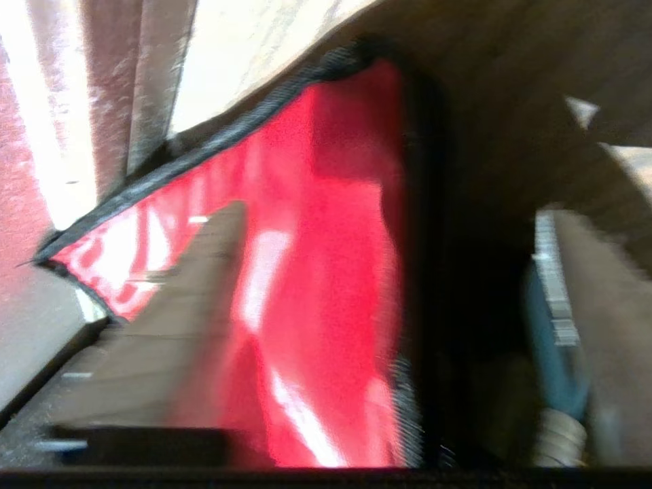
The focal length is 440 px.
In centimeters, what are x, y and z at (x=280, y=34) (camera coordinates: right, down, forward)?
(-1.7, -8.0, 16.8)

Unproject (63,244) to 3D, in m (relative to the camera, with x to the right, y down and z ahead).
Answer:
(-0.172, 0.000, 0.300)

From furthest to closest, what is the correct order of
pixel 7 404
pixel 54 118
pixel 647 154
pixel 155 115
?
1. pixel 7 404
2. pixel 155 115
3. pixel 54 118
4. pixel 647 154

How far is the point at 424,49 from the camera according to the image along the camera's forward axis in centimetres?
14.8

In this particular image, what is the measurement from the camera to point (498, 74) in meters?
0.142

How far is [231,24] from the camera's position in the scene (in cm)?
17.6

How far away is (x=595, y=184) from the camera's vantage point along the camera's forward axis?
154 millimetres

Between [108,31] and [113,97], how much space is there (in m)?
0.041

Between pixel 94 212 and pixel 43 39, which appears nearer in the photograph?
pixel 43 39

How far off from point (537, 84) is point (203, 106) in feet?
0.521

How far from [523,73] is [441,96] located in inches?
1.12

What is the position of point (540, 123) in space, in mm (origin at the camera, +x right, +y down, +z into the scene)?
(75, -42, 147)

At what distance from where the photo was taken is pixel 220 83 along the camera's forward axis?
20.6 centimetres

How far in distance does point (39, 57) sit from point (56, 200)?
113mm

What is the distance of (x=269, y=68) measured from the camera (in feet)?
0.604

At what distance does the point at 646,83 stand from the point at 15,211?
0.266 meters

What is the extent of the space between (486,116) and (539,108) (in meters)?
0.019

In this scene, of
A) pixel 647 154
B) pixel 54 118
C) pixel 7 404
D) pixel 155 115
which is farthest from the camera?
pixel 7 404

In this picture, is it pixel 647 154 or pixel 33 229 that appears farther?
pixel 33 229

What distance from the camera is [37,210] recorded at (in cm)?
23.9

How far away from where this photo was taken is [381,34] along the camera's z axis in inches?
5.94

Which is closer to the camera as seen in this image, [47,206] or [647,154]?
[647,154]

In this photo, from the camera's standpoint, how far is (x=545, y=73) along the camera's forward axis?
134 millimetres
